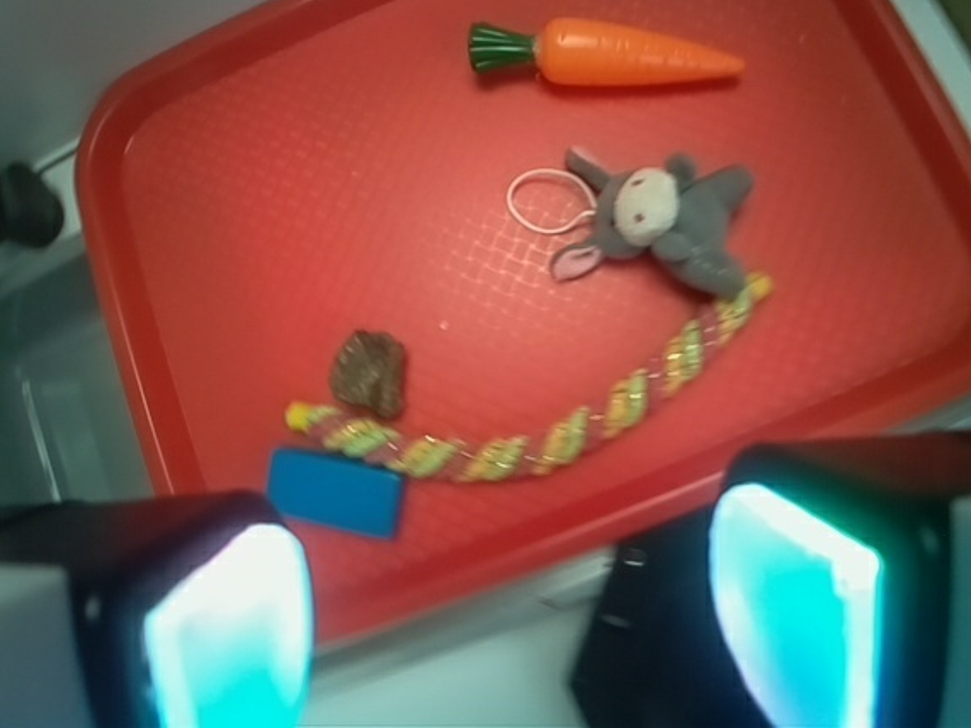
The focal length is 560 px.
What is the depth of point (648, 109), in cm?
26.6
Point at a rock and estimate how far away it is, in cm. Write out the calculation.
Location: (369, 373)
Opposite edges: (331, 372), (405, 378)
Apparent span = sqrt((405 - 331)^2 + (378 - 372)^2) = 74 px
True span ≈ 3.2 cm
Distance from the camera = focal length * true span / apparent span = 560 * 3.2 / 74 = 24.2 cm
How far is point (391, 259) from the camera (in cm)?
26.9
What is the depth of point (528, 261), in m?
0.263
